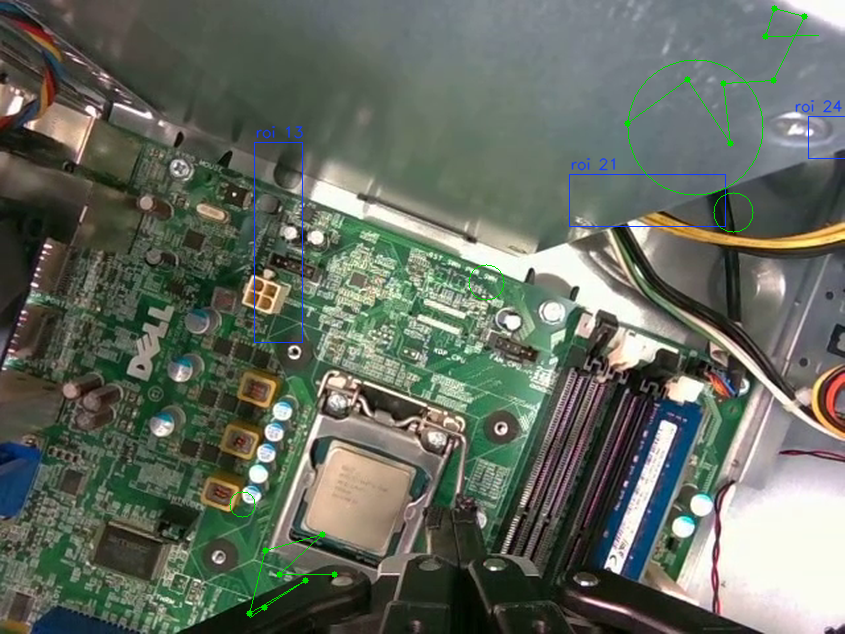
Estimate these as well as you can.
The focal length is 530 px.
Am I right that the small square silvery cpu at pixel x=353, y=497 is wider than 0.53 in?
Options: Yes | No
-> Yes
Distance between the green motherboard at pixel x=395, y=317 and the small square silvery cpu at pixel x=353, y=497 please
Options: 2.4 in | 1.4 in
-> 2.4 in
